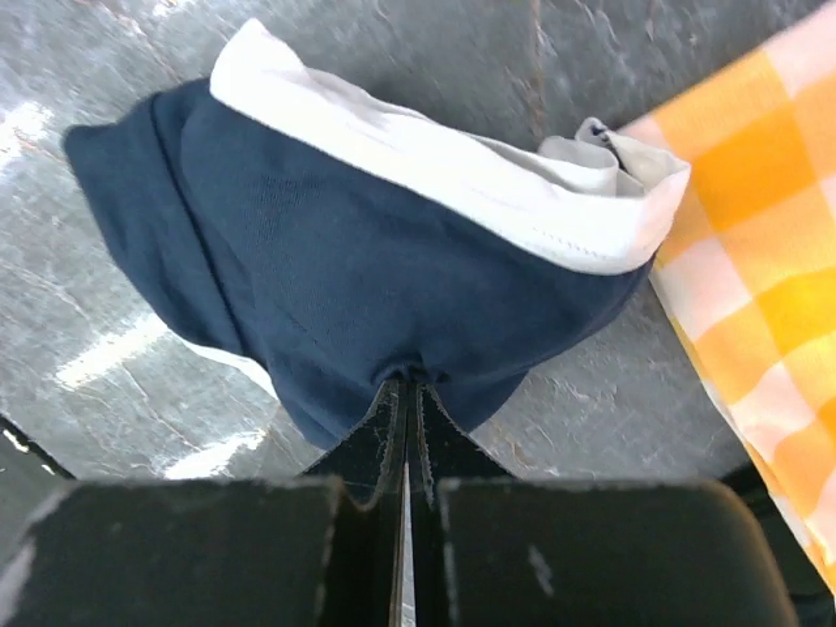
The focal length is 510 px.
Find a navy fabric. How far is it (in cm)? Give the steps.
Position in the image: (277, 255)
Edges: (82, 189), (525, 372)
Size in the image = √((525 − 82)² + (372 − 189)²) = 479 px
Actual size ≈ 14.0 cm
Depth = focal length × actual size / size in the image = 510 × 14.0 / 479 = 14.9 cm
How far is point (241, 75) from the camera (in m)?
0.112
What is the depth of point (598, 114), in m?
0.134
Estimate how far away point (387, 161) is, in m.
0.117
